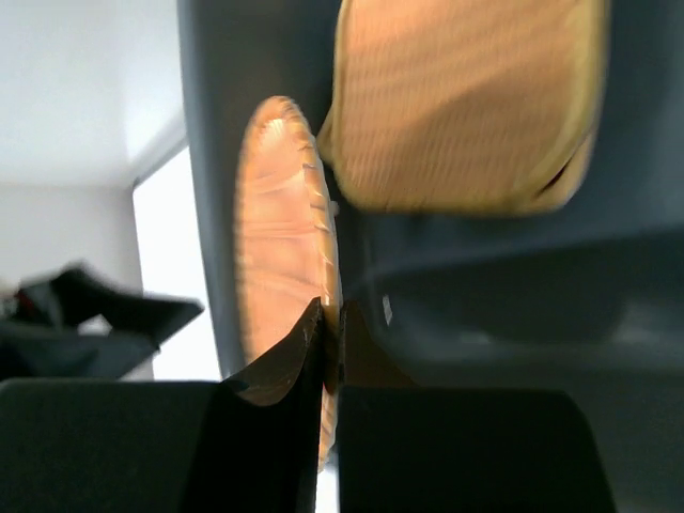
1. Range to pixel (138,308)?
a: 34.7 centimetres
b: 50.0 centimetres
a
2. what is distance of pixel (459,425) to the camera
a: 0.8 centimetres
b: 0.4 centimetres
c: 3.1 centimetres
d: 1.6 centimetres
c
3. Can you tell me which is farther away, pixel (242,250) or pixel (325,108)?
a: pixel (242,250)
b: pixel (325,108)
b
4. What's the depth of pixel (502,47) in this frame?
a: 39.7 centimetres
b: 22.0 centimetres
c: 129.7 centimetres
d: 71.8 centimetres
b
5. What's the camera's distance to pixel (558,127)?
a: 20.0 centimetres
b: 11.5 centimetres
a
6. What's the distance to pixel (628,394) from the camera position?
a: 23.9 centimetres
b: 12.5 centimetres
a
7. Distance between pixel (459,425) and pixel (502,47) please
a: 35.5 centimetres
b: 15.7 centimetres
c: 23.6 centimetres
c
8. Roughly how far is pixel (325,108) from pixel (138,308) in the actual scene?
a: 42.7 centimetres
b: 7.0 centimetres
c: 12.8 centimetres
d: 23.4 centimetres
d
